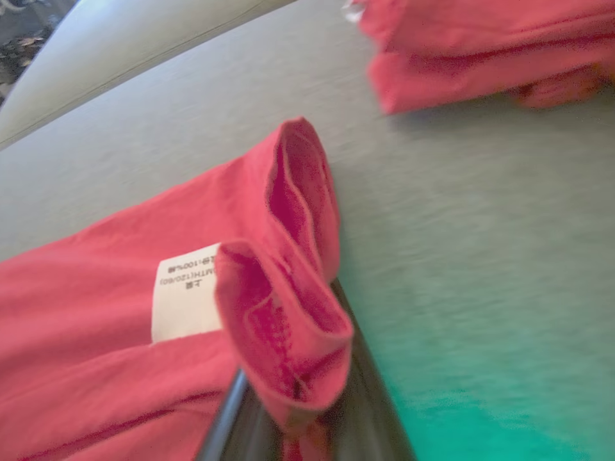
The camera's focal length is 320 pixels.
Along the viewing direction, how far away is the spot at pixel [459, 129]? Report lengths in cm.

~12.2 cm

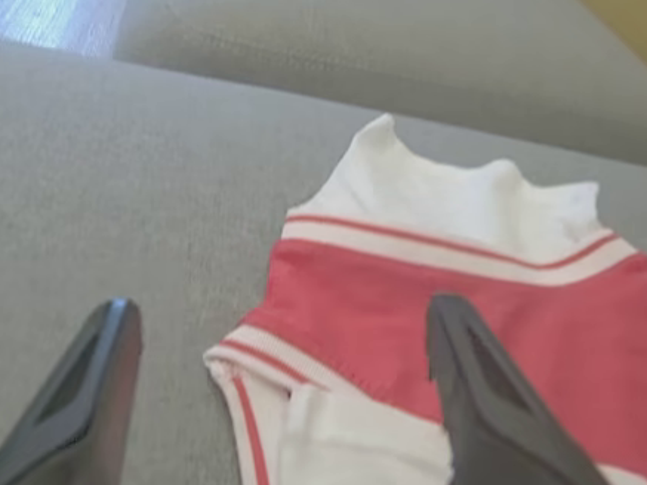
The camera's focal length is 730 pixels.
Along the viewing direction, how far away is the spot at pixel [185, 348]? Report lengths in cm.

~23.9 cm

